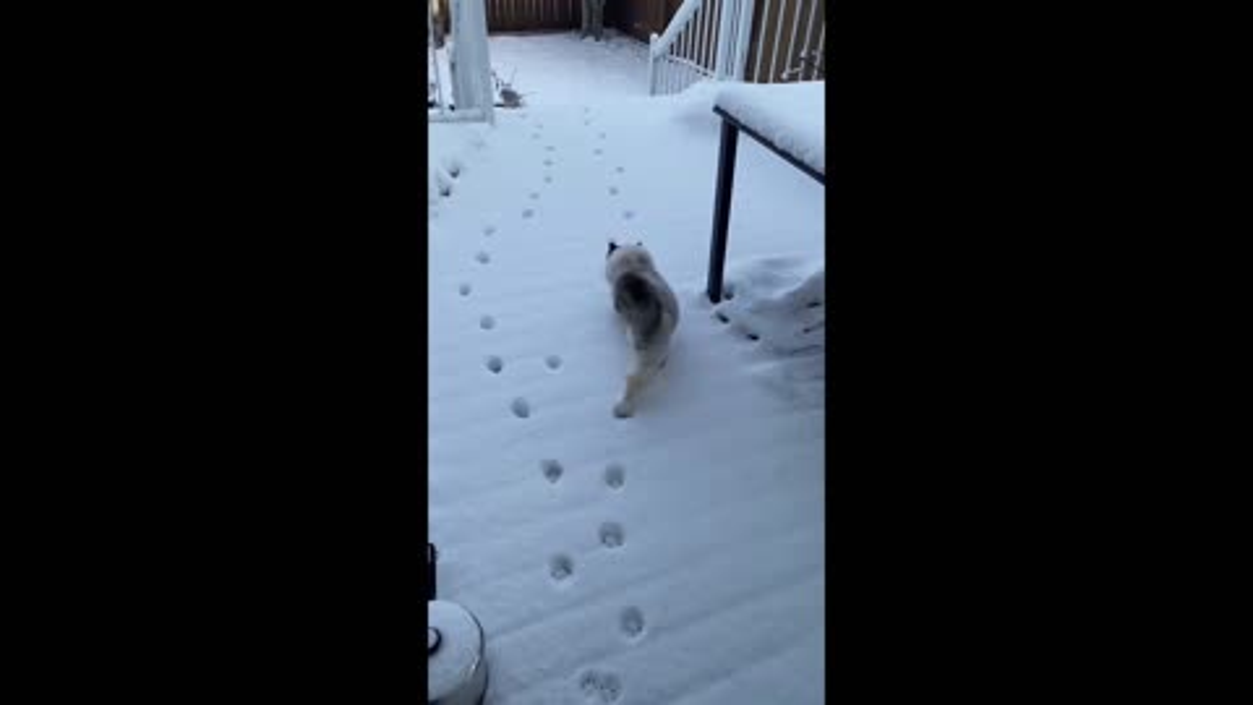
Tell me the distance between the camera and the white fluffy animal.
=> Maybe 2.09 meters.
